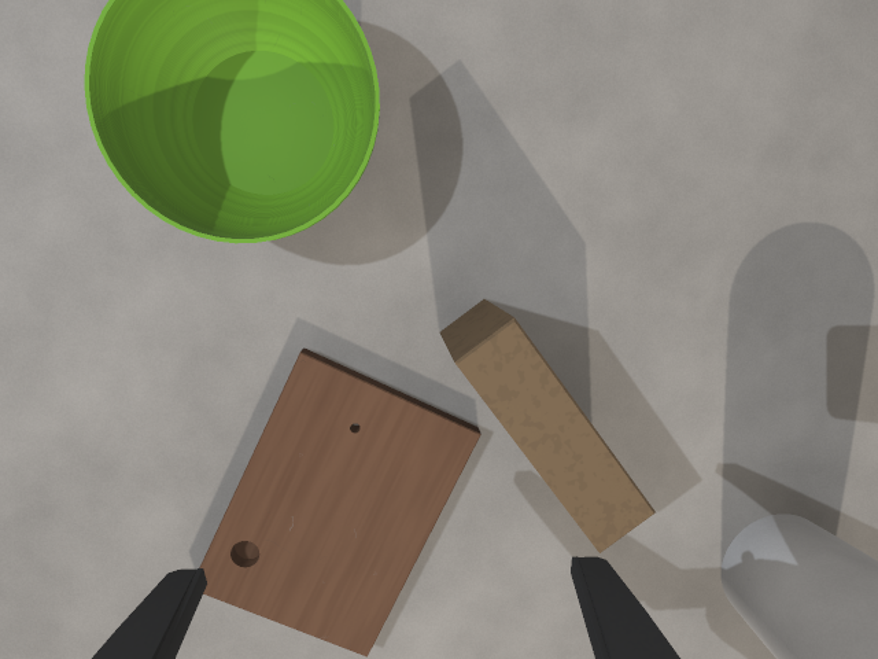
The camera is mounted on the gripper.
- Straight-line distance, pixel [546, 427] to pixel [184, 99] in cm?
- roughly 16.9 centimetres
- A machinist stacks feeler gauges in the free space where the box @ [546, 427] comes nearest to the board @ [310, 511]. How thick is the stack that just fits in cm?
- roughly 1.1 centimetres
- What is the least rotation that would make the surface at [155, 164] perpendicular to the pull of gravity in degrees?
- roughly 64°
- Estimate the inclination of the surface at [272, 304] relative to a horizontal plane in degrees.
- roughly 0°
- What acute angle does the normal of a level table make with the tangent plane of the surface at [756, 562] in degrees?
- roughly 3°
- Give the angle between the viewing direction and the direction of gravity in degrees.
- roughly 10°
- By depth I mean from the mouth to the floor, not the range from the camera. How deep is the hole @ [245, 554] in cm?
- roughly 0.6 centimetres
